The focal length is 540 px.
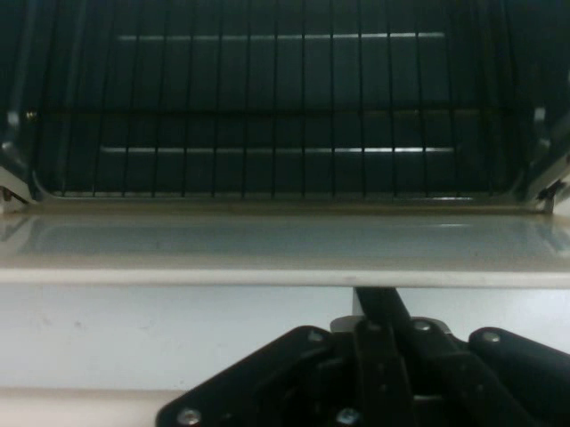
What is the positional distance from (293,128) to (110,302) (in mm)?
202

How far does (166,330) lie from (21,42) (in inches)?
9.40

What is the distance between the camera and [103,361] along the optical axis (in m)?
0.419

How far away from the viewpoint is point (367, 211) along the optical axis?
416mm

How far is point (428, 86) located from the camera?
43.7 centimetres

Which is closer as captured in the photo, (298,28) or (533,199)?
(533,199)

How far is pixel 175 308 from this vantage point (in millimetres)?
428

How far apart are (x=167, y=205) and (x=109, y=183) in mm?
55

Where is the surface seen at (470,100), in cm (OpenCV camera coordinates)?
(14.8, -9.0, 43.3)

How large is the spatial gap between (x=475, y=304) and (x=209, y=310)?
20.6 centimetres

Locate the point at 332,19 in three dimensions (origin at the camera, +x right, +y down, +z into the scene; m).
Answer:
(0.040, -0.166, 0.462)

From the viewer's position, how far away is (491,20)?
443 mm

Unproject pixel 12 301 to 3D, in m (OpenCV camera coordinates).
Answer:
(-0.219, 0.071, 0.437)

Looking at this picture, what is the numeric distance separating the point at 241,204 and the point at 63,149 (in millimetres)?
152

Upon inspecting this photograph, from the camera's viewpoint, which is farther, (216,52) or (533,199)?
(216,52)

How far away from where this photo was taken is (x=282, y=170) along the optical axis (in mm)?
428

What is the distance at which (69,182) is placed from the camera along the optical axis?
0.433 meters

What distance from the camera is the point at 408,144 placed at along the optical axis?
1.395 ft

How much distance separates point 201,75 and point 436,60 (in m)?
0.194

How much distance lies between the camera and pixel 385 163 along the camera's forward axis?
0.423 meters
